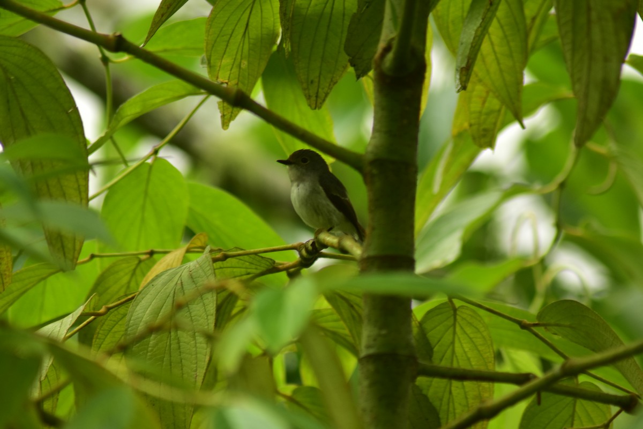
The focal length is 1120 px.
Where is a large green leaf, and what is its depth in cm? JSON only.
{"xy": [146, 106], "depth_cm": 131.9}
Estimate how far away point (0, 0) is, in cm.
104.9
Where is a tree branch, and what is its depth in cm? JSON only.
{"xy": [537, 335], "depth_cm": 121.9}
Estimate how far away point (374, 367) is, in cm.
105.3
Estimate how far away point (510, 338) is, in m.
1.357
